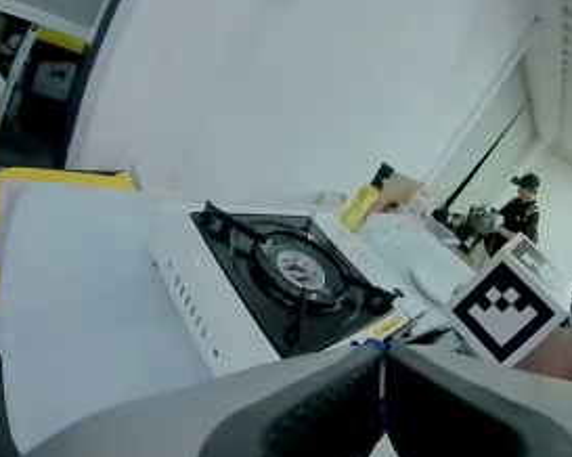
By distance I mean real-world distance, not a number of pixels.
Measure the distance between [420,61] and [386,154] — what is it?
1.964 feet

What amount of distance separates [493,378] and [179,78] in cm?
107.1

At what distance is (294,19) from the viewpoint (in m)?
0.96

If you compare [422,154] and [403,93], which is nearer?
[403,93]

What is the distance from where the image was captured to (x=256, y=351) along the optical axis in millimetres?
277

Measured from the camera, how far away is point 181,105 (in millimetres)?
1004

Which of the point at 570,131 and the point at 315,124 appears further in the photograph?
the point at 570,131

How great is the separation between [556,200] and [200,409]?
19.134 feet

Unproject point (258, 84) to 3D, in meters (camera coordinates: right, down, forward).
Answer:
(-0.114, -0.507, 1.087)

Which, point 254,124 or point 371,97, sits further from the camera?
point 371,97

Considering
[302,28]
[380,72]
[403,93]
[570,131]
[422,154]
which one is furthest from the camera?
[570,131]

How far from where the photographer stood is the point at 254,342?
0.929 ft

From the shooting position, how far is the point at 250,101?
3.673 ft

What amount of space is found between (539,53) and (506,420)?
3.52m

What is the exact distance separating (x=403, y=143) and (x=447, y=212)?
2.21m

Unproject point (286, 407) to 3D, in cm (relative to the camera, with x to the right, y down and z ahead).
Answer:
(-0.2, 4.4, 7.5)

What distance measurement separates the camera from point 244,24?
2.960 ft

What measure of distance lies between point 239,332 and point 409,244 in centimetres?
73.3

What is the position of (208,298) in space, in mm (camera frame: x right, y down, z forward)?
(-74, 66, 308)

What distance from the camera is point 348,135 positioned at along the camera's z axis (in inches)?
60.00

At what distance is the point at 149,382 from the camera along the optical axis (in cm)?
28.8

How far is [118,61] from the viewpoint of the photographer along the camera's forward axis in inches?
31.76

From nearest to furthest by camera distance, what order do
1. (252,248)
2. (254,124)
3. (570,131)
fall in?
(252,248) → (254,124) → (570,131)
